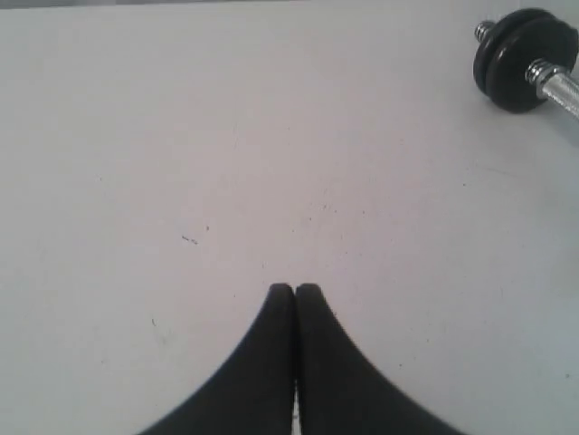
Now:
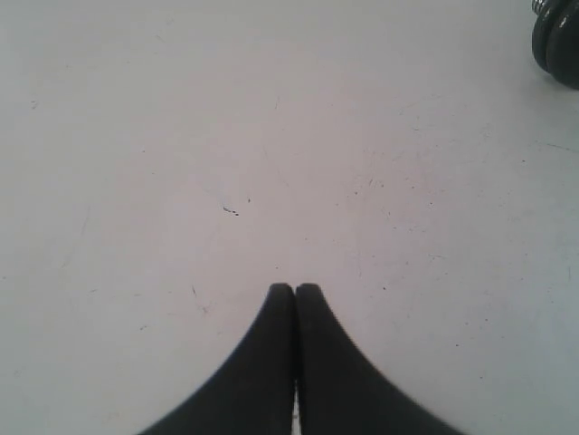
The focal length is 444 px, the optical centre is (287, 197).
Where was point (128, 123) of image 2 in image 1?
[85, 148]
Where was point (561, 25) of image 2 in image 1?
[499, 58]
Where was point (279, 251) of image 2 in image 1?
[236, 279]
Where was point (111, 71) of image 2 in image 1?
[68, 92]
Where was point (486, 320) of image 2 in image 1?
[426, 341]
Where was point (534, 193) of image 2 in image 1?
[472, 216]
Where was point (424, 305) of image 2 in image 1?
[371, 329]
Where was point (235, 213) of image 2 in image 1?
[194, 242]
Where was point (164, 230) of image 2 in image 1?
[123, 261]
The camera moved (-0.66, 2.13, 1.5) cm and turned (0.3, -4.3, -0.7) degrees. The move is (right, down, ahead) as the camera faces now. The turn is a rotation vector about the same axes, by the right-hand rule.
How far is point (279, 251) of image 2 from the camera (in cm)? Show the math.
In image 1: (236, 279)
Lens distortion: small
With the camera's turn undone = (236, 279) rotated by (-0.3, 4.3, 0.7) degrees = (268, 280)
Shift in y = 280 - 251 = 29 px
Pixels from centre = 280 - 197 = 83 px
Depth = (focal length * move down - pixels from centre * move ahead) / shift = (444 * 2.13 - 83 * 1.5) / 29 = (945.72 - 124.5) / 29 = 821.22 / 29 = 28.3 cm
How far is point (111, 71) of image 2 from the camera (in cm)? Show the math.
In image 1: (68, 92)
Lens distortion: small
With the camera's turn undone = (68, 92) rotated by (-0.3, 4.3, 0.7) degrees = (109, 95)
Shift in y = 95 - 71 = 24 px
Pixels from centre = 95 - 197 = -102 px
Depth = (focal length * move down - pixels from centre * move ahead) / shift = (444 * 2.13 - (-102) * 1.5) / 24 = (945.72 - (-153)) / 24 = 1098.72 / 24 = 45.8 cm
